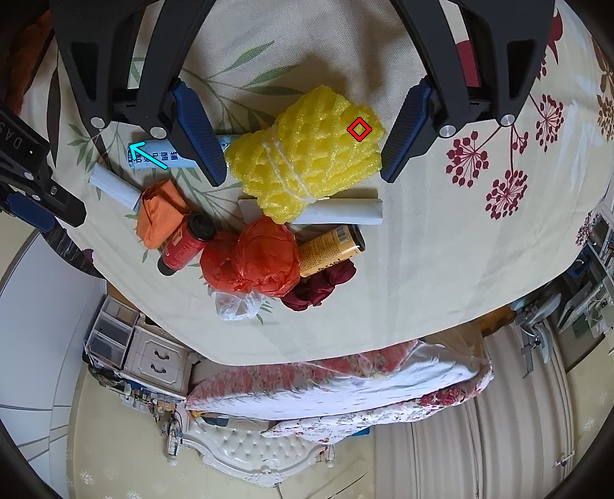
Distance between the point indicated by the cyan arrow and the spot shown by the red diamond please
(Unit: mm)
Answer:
approximately 131 millimetres
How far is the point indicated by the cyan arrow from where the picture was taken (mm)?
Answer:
approximately 107 millimetres
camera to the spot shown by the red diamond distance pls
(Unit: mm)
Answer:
approximately 84 millimetres
